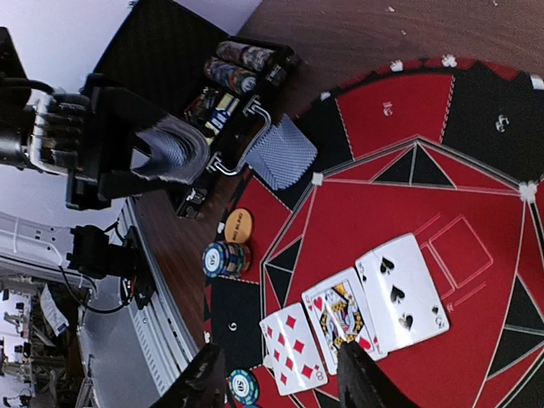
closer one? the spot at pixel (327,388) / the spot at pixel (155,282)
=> The spot at pixel (327,388)
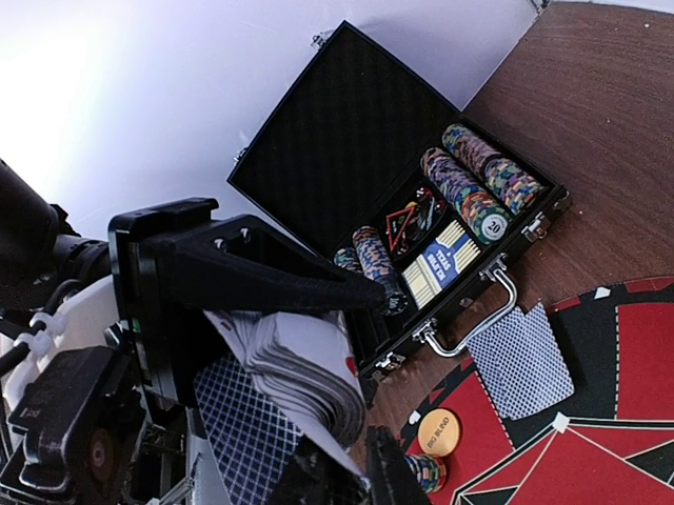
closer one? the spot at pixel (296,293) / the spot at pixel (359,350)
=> The spot at pixel (296,293)
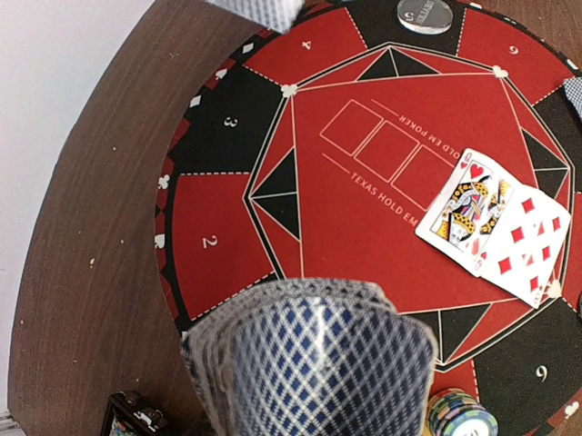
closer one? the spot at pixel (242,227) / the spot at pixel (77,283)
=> The spot at pixel (242,227)
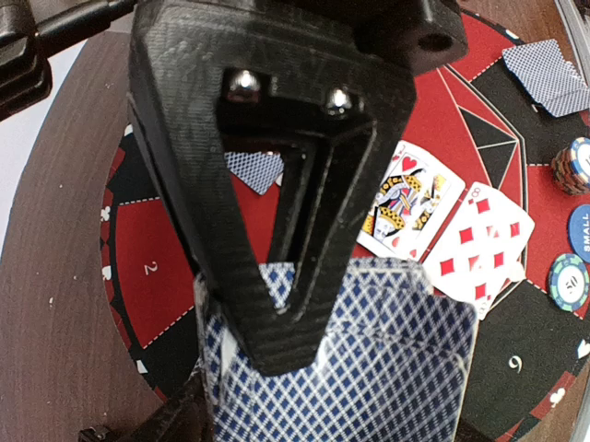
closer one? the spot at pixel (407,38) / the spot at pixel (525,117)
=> The spot at pixel (407,38)
